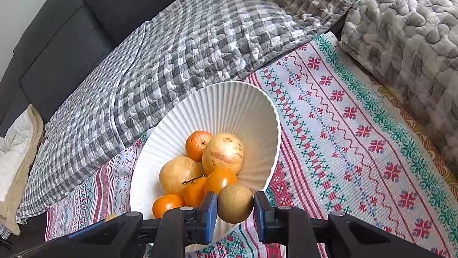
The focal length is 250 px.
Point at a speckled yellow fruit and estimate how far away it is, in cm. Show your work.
Pixel: (235, 198)
Edge pixels: (235, 183), (235, 223)
Size in the image = 223 - 183 = 40 px
True size: about 2.3 cm
Depth = focal length * true size / size in the image = 250 * 2.3 / 40 = 14.4 cm
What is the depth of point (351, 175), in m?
0.192
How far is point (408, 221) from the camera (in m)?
0.148
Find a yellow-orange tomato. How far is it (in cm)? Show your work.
Pixel: (221, 178)
Edge pixels: (204, 188), (232, 172)
Size in the image = sqrt((232 - 204)^2 + (188 - 172)^2) = 32 px
True size: about 3.0 cm
Depth = focal length * true size / size in the image = 250 * 3.0 / 32 = 23.4 cm
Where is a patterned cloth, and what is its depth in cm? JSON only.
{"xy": [349, 155], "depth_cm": 20.2}
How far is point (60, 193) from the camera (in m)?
0.507
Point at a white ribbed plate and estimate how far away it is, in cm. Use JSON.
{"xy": [239, 109], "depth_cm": 28.6}
